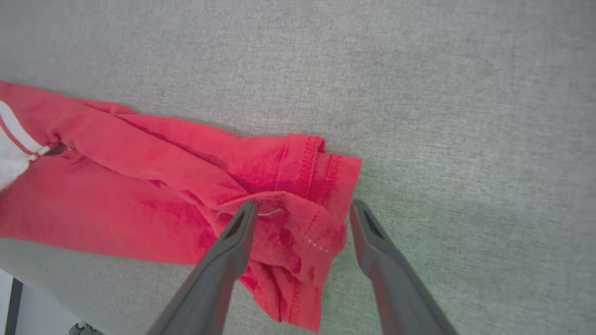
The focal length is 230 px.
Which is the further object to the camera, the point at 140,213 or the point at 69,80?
the point at 69,80

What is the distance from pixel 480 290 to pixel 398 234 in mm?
48

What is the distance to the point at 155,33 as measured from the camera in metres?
0.19

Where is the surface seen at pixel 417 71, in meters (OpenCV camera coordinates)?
(0.071, -0.056, 0.133)

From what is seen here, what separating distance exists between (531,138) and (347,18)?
0.13 m

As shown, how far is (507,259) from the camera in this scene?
11.2 cm

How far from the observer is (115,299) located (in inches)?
7.43

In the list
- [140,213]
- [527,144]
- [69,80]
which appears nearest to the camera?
[527,144]

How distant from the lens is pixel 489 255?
0.12m

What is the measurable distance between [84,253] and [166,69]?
0.592 feet

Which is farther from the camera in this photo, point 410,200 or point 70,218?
point 70,218

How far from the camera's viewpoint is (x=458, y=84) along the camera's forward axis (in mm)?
127

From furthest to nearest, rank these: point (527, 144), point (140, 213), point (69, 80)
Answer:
1. point (69, 80)
2. point (140, 213)
3. point (527, 144)

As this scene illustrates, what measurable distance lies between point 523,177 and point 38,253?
41.3cm

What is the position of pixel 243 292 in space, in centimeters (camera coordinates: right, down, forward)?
(-3.4, 8.3, 15.0)

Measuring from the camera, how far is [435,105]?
0.13m

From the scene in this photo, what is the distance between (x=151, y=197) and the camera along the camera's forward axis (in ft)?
0.53

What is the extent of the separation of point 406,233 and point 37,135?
29.8cm

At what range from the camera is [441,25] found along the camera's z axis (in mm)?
133

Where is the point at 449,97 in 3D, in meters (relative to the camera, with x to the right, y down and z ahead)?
(0.086, -0.039, 0.127)

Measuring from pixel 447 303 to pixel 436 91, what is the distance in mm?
115

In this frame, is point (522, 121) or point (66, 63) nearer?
point (522, 121)

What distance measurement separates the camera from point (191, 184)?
0.433 feet
